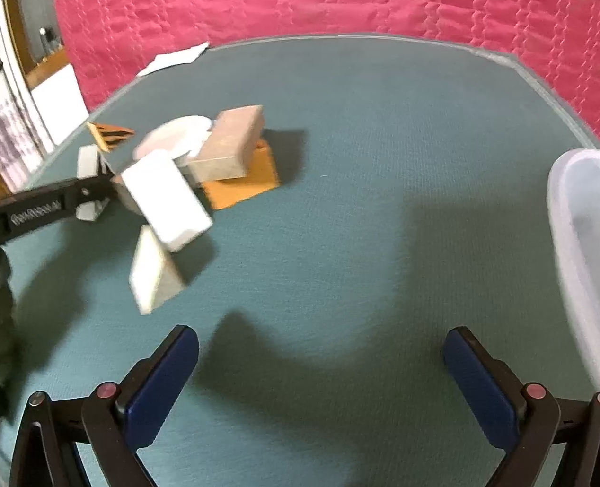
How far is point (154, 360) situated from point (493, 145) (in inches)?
10.11

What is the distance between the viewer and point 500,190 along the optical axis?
0.157 meters

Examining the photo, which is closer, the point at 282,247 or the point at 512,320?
the point at 512,320

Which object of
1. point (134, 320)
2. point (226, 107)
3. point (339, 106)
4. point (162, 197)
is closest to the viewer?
point (134, 320)

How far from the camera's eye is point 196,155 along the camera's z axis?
0.464 ft

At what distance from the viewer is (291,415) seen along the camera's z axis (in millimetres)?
100

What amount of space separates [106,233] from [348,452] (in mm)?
203

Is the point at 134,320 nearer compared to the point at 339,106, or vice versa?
the point at 134,320

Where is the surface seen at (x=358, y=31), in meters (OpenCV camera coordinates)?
(0.109, -0.426, 0.464)

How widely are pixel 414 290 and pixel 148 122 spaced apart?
331 mm

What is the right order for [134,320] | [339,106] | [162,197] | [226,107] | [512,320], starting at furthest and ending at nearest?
[226,107]
[339,106]
[162,197]
[134,320]
[512,320]

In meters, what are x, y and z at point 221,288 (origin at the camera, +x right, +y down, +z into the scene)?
(-0.039, 0.022, 0.141)

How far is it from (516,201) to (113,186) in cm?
28.7

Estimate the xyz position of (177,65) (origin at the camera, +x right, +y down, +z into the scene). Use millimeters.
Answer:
(-245, -344, 456)

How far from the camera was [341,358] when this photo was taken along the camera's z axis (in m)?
0.112

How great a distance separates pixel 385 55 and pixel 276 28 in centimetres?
29.2

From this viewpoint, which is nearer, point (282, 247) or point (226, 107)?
point (282, 247)

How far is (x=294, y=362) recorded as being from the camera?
0.113 meters

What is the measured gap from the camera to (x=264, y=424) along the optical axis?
0.323 ft

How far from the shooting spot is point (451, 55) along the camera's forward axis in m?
0.342

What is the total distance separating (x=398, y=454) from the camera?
8.4 centimetres

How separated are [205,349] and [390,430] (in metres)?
0.086

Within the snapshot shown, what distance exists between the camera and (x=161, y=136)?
8.33 inches
